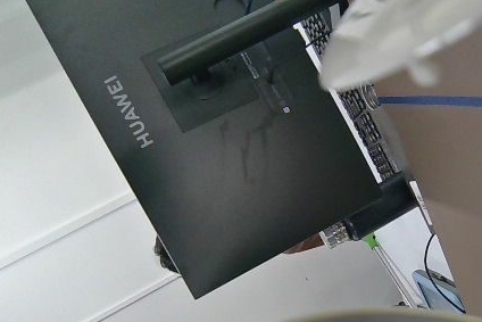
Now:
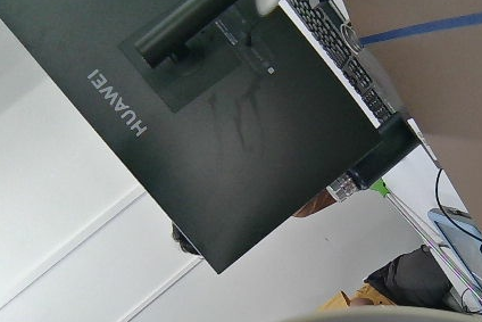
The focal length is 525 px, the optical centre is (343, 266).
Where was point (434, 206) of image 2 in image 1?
[420, 268]
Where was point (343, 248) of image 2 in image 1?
[322, 291]
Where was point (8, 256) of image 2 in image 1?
out of view
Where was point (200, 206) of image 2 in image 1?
[190, 228]
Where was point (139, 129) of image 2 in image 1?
[145, 141]
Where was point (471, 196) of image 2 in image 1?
[460, 266]
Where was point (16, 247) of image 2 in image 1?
out of view
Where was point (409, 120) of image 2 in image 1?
[412, 181]
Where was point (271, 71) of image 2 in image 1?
[286, 110]
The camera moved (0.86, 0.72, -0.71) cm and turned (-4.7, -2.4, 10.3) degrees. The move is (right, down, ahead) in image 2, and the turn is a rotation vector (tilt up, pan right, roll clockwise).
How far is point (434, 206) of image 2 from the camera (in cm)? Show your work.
In image 1: (420, 268)
Lens distortion: small
With the camera's turn undone = (420, 268) rotated by (4.7, 2.4, -10.3) degrees = (438, 209)
Shift in x = 438 - 434 = 4 px, too small to triangulate
Depth ≈ 128.9 cm
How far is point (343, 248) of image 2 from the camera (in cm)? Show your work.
In image 1: (322, 291)
Lens distortion: small
With the camera's turn undone = (322, 291) rotated by (4.7, 2.4, -10.3) degrees = (345, 250)
Shift in x = 345 - 343 = 2 px, too small to triangulate
Depth ≈ 288.7 cm
